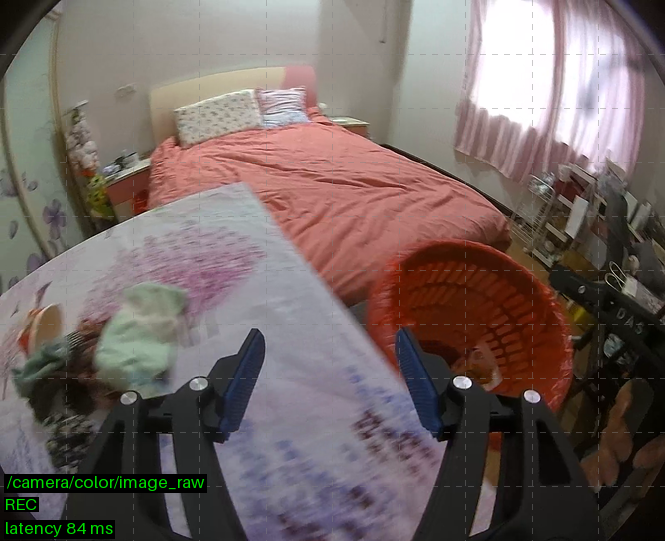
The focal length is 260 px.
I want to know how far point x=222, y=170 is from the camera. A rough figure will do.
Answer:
45 inches.
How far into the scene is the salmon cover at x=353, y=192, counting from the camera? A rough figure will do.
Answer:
39 inches.
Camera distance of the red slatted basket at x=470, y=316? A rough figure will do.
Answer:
15 inches.
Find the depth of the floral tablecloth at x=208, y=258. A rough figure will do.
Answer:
11 inches.
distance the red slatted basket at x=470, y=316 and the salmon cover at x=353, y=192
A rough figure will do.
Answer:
29 inches.
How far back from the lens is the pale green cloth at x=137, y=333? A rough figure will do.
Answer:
7 inches.
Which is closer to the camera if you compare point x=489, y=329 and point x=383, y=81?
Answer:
Point x=489, y=329.
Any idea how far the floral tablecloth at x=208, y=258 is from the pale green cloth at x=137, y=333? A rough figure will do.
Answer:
5 inches.
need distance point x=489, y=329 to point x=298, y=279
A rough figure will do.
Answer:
13 inches.
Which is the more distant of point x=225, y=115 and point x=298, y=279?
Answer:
Point x=225, y=115.
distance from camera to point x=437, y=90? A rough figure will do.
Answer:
80 inches.
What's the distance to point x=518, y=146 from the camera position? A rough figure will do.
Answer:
60 inches.
